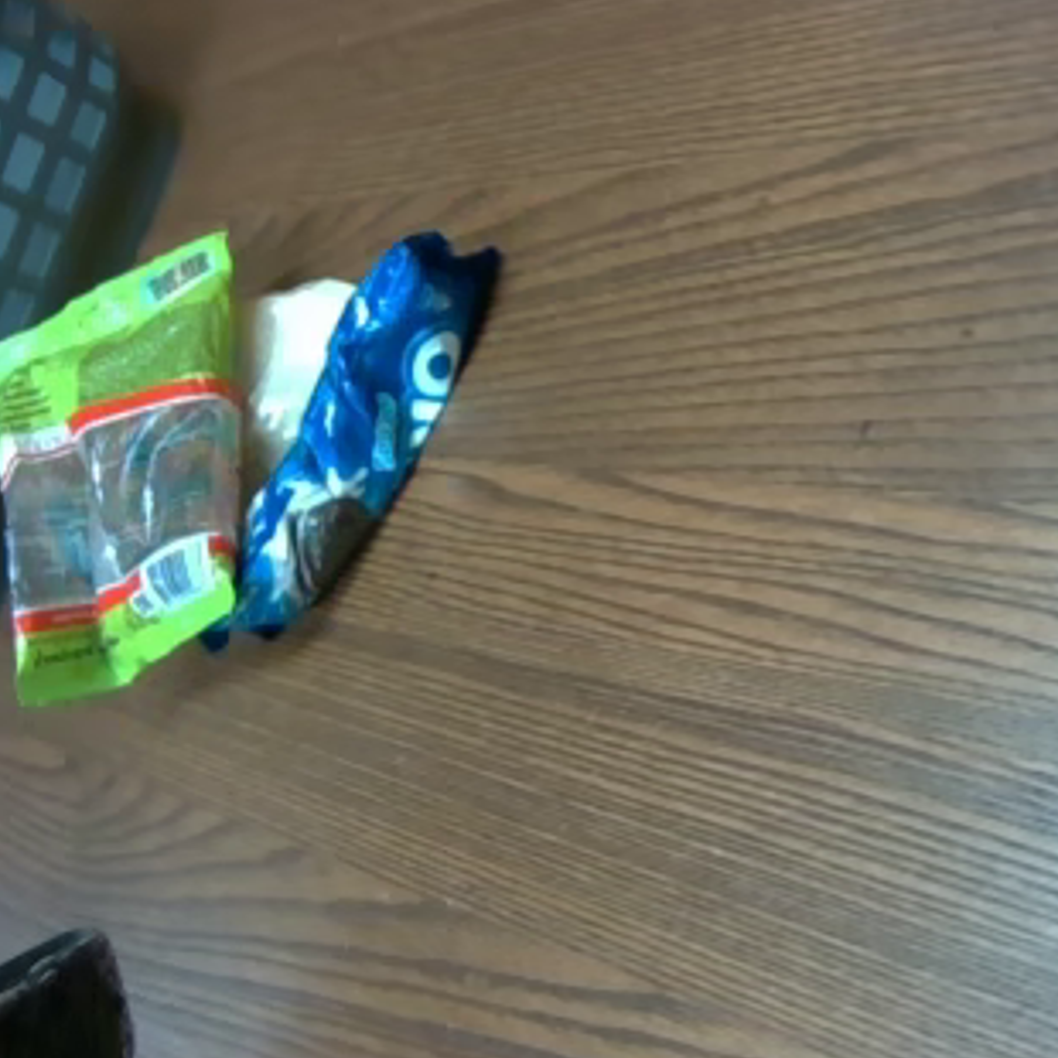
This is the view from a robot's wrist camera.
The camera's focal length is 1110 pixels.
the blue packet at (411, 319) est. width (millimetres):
46
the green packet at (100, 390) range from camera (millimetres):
464
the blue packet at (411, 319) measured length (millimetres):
170
